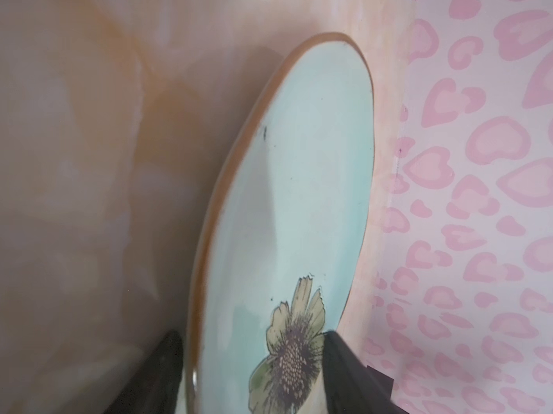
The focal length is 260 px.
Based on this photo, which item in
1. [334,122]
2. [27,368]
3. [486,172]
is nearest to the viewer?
[27,368]

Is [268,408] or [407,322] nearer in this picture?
[268,408]

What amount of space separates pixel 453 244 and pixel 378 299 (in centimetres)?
22.0

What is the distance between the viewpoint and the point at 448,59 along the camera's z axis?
406 millimetres

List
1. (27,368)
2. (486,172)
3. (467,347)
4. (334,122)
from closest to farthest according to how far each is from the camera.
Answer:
1. (27,368)
2. (334,122)
3. (486,172)
4. (467,347)

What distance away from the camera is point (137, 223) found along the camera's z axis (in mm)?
72

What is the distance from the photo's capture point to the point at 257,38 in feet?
0.333

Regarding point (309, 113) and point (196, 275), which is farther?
point (309, 113)

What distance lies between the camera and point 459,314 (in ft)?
1.927

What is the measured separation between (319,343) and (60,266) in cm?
16.2

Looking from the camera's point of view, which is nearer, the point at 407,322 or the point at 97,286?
the point at 97,286

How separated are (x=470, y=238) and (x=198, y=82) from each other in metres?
0.569

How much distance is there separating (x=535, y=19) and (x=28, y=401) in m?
0.543

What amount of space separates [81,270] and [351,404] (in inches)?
3.05

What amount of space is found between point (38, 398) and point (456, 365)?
2.617 feet

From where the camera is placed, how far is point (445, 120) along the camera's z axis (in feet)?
1.455

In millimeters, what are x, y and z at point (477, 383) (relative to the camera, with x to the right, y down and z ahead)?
(436, 360, 643)

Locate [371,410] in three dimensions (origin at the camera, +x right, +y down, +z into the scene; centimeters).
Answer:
(2.1, 4.4, 6.5)

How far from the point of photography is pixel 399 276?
2.020 feet

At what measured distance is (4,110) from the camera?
0.043 metres

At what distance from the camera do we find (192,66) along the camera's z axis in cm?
7.8

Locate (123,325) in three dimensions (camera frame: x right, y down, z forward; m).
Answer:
(-0.046, 0.033, 0.076)

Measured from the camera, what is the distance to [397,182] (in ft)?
1.721
